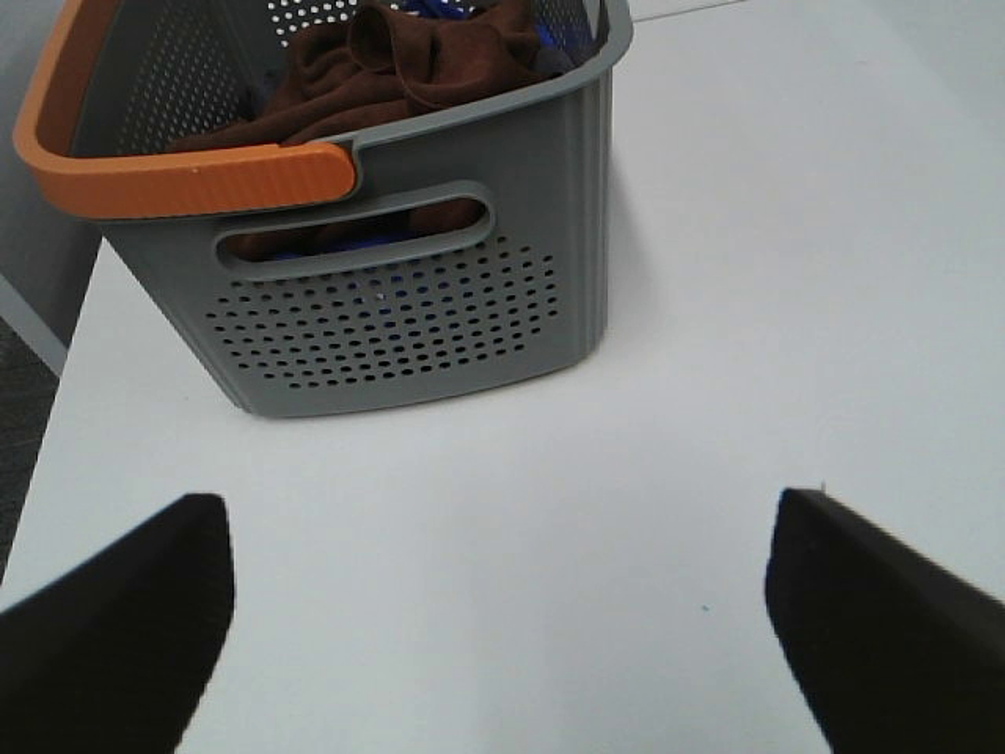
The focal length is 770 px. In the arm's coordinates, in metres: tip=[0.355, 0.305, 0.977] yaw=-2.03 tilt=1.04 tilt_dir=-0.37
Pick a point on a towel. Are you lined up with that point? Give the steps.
Towel: at (418, 71)
Where the gripper would land, going straight down: below the picture
Offset right in the picture ≈ -0.060 m
Offset up in the picture ≈ 0.343 m
Picture right, in the arm's axes = (cos(yaw), sin(yaw)) = (cos(-2.03), sin(-2.03)) = (-0.443, -0.896)
Picture up, in the arm's axes = (-sin(yaw), cos(yaw)) = (0.896, -0.443)
Move = offset right · picture right + offset up · picture up = -0.060 · (-0.443, -0.896) + 0.343 · (0.896, -0.443) = (0.334, -0.098) m
Goal = tip + move = (0.355, 0.305) + (0.334, -0.098) = (0.689, 0.207) m
Length of the move = √(0.334² + (-0.098)²) = 0.348 m
Lined up (within 0.02 m)? 0.348 ≥ 0.02, so no
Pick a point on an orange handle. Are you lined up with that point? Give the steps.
Orange handle: at (175, 165)
Where the gripper would land, going straight down: below the picture
Offset right in the picture ≈ -0.131 m
Offset up in the picture ≈ 0.188 m
Picture right, in the arm's axes = (cos(yaw), sin(yaw)) = (cos(-2.03), sin(-2.03)) = (-0.443, -0.896)
Picture up, in the arm's axes = (-sin(yaw), cos(yaw)) = (0.896, -0.443)
Move = offset right · picture right + offset up · picture up = -0.131 · (-0.443, -0.896) + 0.188 · (0.896, -0.443) = (0.226, 0.034) m
Goal = tip + move = (0.355, 0.305) + (0.226, 0.034) = (0.581, 0.339) m
Length of the move = √(0.226² + 0.034²) = 0.229 m
Lined up (within 0.02 m)? 0.229 ≥ 0.02, so no
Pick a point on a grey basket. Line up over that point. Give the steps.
Grey basket: at (409, 324)
Where the gripper would land, going straight down: below the picture
Offset right in the picture ≈ -0.066 m
Offset up in the picture ≈ 0.197 m
Picture right, in the arm's axes = (cos(yaw), sin(yaw)) = (cos(-2.03), sin(-2.03)) = (-0.443, -0.896)
Picture up, in the arm's axes = (-sin(yaw), cos(yaw)) = (0.896, -0.443)
Move = offset right · picture right + offset up · picture up = -0.066 · (-0.443, -0.896) + 0.197 · (0.896, -0.443) = (0.206, -0.028) m
Goal = tip + move = (0.355, 0.305) + (0.206, -0.028) = (0.561, 0.277) m
Length of the move = √(0.206² + (-0.028)²) = 0.208 m
Lined up before the move (within 0.02 m)? 0.208 ≥ 0.02, so no
